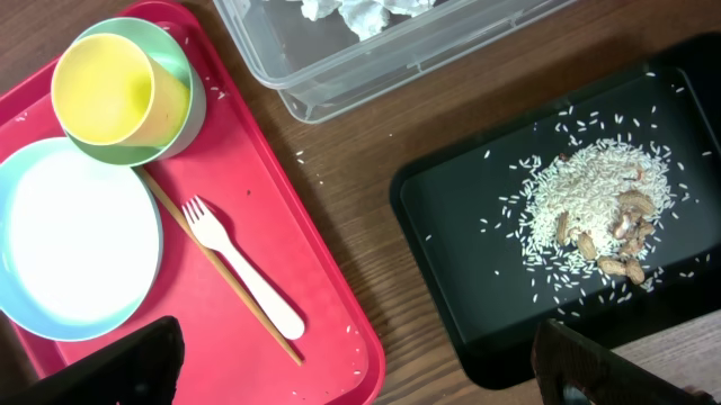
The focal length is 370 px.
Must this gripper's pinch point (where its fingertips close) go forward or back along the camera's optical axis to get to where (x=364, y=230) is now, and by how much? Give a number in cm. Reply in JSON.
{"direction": "forward", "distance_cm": 22.4}

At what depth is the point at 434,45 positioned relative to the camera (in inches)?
11.01

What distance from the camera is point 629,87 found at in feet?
0.963

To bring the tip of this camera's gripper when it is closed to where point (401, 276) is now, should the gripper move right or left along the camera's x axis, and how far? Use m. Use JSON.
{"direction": "right", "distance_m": 0.039}

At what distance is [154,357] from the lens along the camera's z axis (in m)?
0.082

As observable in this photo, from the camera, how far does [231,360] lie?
330 mm

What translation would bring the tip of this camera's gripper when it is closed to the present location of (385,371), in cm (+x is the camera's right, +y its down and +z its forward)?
(2.5, 11.4, 22.3)

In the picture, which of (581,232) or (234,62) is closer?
(581,232)

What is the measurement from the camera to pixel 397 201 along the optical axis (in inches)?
12.24

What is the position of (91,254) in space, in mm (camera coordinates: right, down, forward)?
(-250, 50, 341)

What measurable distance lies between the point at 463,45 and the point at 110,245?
0.365 metres

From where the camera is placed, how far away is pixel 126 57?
25.8 cm

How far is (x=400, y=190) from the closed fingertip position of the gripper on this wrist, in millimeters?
226

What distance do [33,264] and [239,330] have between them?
213 millimetres

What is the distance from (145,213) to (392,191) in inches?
8.90

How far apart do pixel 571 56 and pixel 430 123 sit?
126 millimetres

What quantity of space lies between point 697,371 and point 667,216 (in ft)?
0.419

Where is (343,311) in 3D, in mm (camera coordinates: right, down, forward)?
(-12, 96, 319)

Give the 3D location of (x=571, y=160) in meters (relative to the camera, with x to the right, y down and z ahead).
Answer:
(0.176, -0.034, 0.297)

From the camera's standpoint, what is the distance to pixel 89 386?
6.3 centimetres

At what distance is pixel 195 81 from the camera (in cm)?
29.2

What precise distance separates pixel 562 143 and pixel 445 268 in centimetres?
14.1

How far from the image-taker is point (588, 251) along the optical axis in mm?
295
